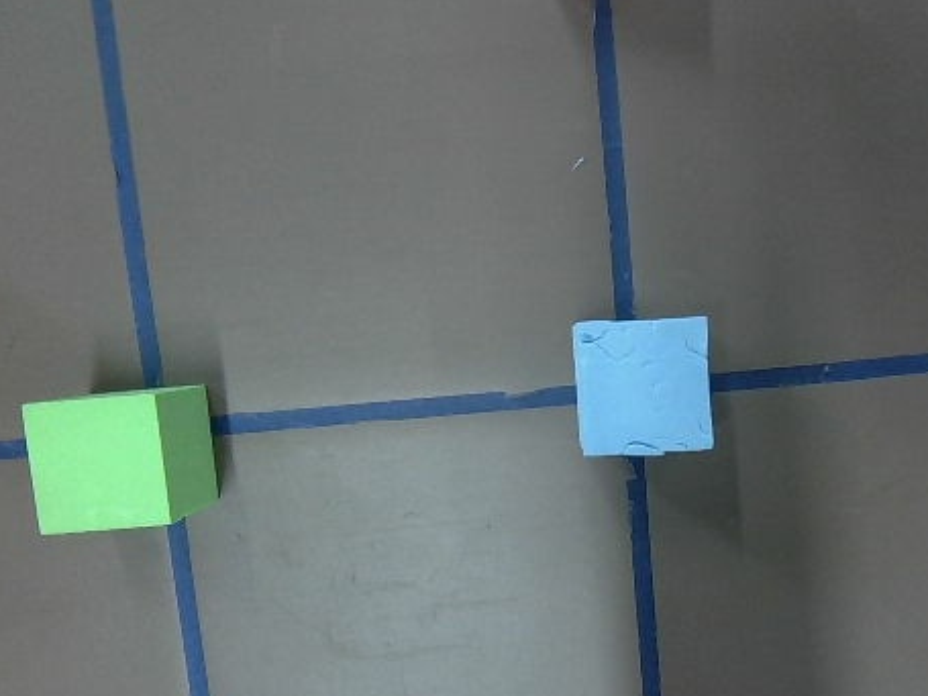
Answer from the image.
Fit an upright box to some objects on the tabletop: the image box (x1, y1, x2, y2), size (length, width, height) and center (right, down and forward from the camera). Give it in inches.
green block: [22, 386, 218, 535]; [2.6, 2.3, 2.3]; [-6.2, 2.1, 18.5] in

